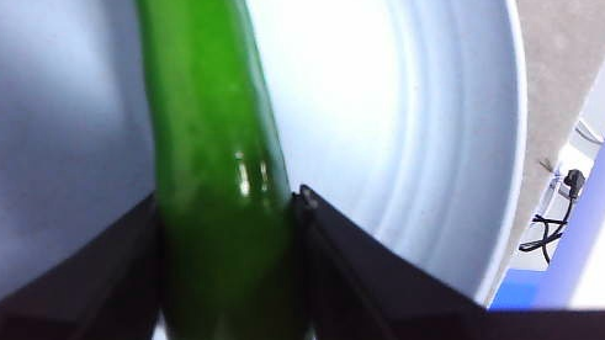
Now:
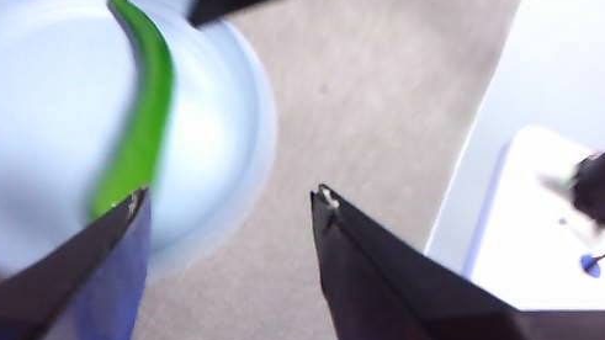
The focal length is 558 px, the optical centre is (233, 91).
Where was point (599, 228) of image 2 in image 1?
out of view
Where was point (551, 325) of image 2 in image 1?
on the gripper
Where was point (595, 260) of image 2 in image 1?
out of view
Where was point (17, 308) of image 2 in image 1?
on the gripper
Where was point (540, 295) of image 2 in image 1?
out of view
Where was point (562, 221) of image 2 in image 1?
out of view
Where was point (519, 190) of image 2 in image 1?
out of view
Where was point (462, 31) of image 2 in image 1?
out of view
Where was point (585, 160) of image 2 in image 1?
out of view
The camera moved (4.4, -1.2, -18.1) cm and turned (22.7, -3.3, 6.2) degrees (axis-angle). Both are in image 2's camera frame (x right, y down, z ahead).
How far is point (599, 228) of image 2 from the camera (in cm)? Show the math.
Match in image 1: out of view, so can't triangulate
Depth ≈ 45.2 cm
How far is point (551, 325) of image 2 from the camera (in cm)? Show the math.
Match in image 1: it moves with the camera, so can't triangulate
Depth ≈ 5.5 cm
